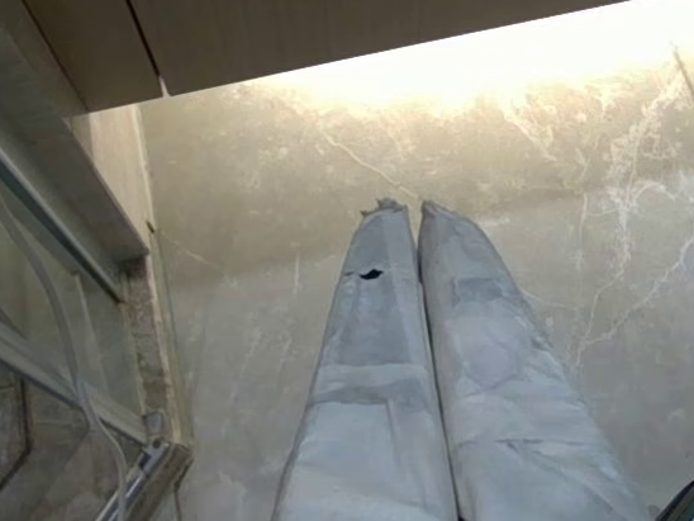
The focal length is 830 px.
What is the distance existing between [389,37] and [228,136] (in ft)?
0.935

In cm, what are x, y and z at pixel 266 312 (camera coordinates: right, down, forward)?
(-7.8, 5.0, 78.8)

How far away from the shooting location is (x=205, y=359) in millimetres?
772

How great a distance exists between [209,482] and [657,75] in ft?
2.017

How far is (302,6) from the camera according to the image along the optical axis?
1.870 ft

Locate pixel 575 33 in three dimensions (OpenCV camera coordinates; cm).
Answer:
(24.6, -24.5, 89.8)

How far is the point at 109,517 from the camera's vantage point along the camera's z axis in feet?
2.240

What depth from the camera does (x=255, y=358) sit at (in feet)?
2.532

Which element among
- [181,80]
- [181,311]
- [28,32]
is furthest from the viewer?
[181,311]

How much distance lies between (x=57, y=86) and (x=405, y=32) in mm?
254

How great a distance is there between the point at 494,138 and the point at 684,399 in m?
0.313

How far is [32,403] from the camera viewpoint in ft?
2.396

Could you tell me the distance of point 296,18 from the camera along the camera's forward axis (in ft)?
1.893

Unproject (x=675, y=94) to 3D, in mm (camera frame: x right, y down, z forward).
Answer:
(343, -173, 868)

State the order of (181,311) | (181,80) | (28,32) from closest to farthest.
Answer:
(28,32) → (181,80) → (181,311)

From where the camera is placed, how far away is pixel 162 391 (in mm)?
718

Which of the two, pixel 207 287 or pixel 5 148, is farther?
pixel 207 287

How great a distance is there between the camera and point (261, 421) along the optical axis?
0.750m

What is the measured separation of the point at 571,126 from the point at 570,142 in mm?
20

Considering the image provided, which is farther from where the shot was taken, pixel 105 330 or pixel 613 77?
pixel 613 77

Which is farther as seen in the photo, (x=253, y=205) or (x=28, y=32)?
(x=253, y=205)

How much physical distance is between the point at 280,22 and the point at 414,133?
0.304 m

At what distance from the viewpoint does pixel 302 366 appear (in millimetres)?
769
